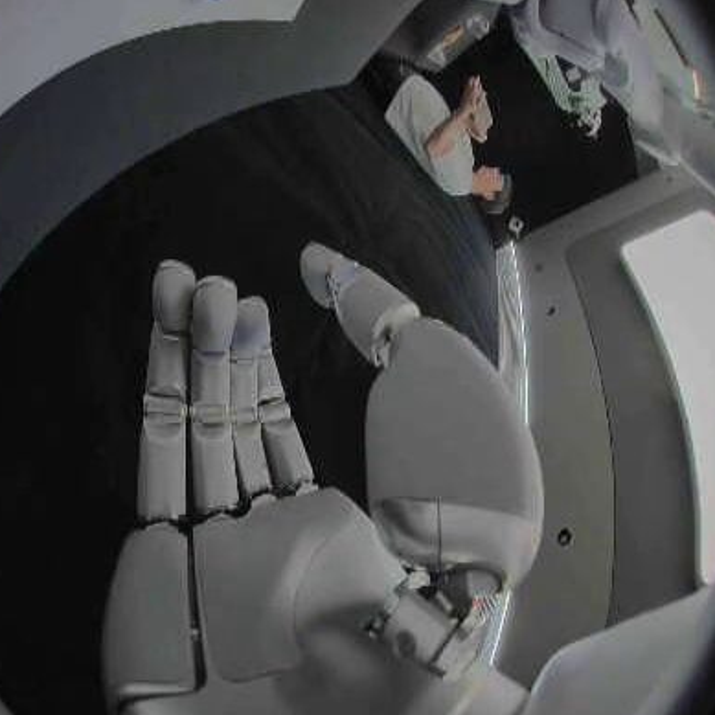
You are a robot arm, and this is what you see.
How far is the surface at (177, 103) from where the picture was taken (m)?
around 0.175 metres

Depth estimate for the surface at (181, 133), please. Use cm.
around 22.1 centimetres

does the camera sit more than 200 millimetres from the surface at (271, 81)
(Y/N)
Y

